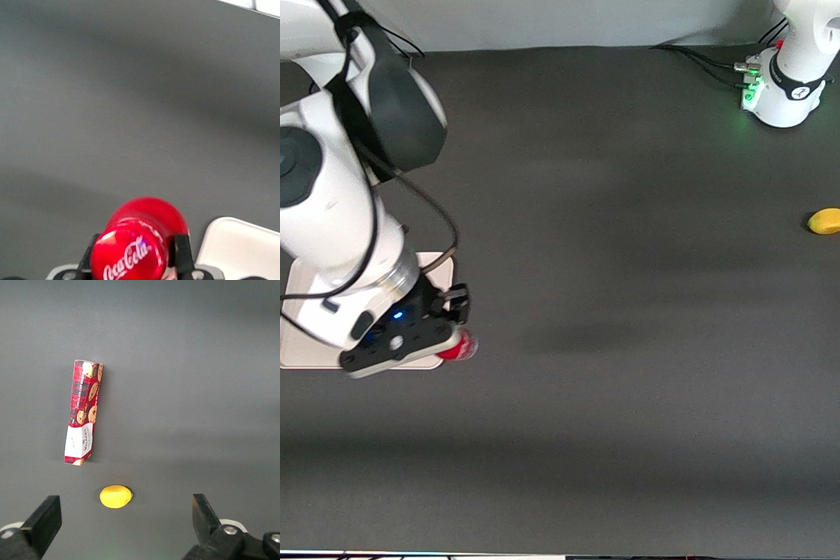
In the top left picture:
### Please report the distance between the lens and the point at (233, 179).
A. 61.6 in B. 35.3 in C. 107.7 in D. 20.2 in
D.

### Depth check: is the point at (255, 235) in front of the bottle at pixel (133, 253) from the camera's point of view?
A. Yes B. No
B.

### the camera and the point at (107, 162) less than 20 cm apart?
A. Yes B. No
B.

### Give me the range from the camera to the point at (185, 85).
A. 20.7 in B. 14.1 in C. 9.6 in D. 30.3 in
A.

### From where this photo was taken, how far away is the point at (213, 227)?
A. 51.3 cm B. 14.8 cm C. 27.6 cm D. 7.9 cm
A.

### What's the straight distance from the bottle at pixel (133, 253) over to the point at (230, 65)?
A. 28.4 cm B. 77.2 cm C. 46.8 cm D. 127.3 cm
C.

